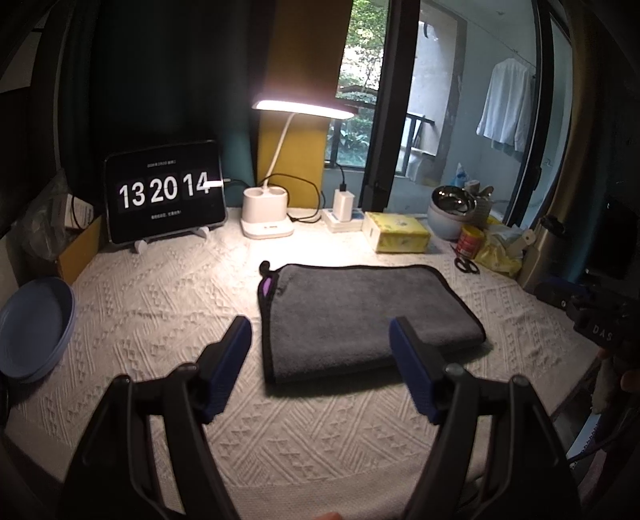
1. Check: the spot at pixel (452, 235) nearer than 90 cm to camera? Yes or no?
Yes
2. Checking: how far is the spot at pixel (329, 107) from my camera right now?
29.9 cm
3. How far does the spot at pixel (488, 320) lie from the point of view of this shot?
32.7 cm
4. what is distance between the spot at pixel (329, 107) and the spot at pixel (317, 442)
40.0 cm
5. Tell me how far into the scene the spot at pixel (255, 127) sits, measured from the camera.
43.7 cm
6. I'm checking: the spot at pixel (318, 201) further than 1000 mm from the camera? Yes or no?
No
